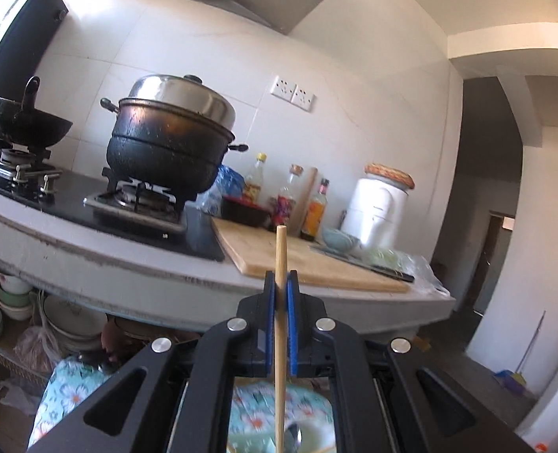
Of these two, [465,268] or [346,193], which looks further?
[465,268]

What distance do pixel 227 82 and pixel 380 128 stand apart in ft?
2.41

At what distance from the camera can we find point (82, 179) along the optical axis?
1.688 ft

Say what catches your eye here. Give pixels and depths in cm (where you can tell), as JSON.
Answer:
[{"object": "wooden chopstick", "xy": [280, 346]}, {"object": "stove counter", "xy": [131, 259], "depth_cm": 24.4}]

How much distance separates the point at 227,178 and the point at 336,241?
39.5 centimetres

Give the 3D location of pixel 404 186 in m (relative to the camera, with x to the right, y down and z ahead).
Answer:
(0.464, -0.146, 0.805)

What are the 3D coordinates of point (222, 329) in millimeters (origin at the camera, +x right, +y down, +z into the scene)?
(-19, 35, 76)

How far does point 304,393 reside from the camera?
0.46 m

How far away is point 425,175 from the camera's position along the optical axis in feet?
4.04

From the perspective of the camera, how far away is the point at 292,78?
2.673 feet

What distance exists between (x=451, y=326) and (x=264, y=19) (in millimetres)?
3869

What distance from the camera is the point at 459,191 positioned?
3760mm

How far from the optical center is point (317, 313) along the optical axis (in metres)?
0.09

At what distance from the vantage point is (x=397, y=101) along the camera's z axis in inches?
40.75

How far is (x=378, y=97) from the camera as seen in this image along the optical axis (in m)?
0.98

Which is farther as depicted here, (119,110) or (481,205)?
(481,205)

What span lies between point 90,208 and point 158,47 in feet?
2.20

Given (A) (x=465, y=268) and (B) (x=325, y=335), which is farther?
(A) (x=465, y=268)
